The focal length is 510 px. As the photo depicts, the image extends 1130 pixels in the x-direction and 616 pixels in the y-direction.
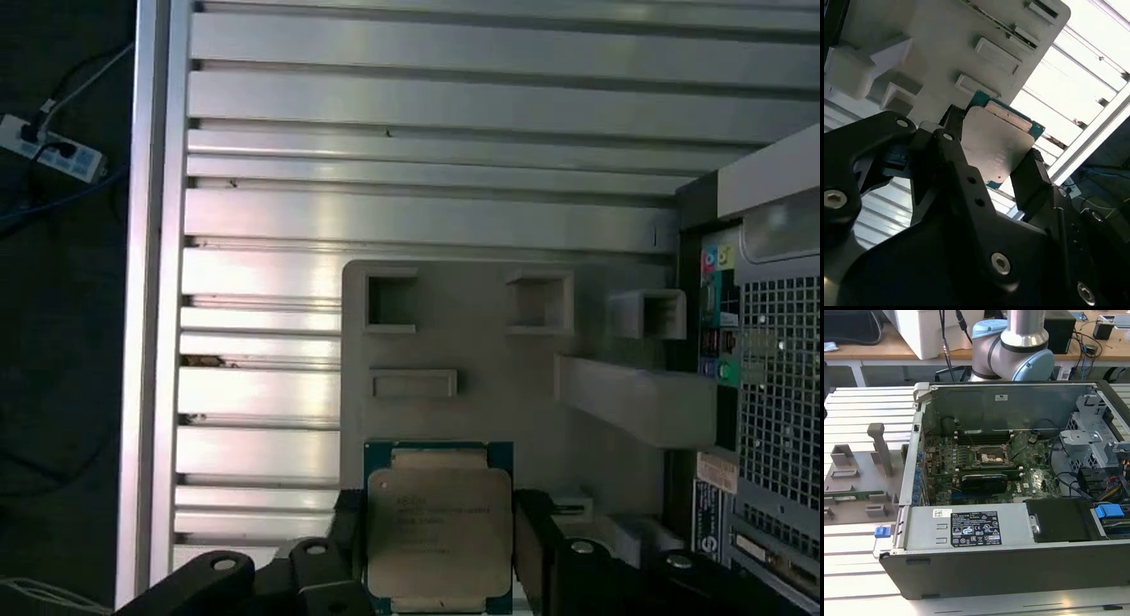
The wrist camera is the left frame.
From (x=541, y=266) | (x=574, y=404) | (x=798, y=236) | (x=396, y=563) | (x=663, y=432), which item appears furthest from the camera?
(x=541, y=266)

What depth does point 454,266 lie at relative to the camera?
0.337m

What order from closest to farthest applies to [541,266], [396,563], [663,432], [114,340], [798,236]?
[396,563]
[663,432]
[798,236]
[541,266]
[114,340]

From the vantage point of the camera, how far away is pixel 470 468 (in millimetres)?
152

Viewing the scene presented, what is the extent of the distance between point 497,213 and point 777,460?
0.701ft

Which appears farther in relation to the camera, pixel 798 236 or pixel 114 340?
pixel 114 340

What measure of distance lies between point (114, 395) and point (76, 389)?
0.089m

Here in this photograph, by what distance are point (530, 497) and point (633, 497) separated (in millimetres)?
235

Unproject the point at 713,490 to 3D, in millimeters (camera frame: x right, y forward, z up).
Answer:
(190, 312, -109)

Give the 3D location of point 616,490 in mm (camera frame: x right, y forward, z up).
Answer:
(140, 339, -118)

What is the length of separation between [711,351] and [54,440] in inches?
51.77

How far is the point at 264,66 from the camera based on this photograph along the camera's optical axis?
34.4 centimetres

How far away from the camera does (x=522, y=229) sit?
34.5 centimetres

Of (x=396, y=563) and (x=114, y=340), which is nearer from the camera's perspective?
(x=396, y=563)

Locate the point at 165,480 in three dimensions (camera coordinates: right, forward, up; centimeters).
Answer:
(-16.2, 33.6, -11.0)

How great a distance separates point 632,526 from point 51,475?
1.277 m

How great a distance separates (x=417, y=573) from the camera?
147 mm

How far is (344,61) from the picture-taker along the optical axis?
0.343 meters

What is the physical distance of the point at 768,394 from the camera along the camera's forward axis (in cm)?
26.8

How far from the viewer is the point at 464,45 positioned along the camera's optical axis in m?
0.345

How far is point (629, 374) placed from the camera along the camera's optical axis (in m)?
0.222

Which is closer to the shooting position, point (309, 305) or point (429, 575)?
point (429, 575)

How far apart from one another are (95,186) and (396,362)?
1109 millimetres
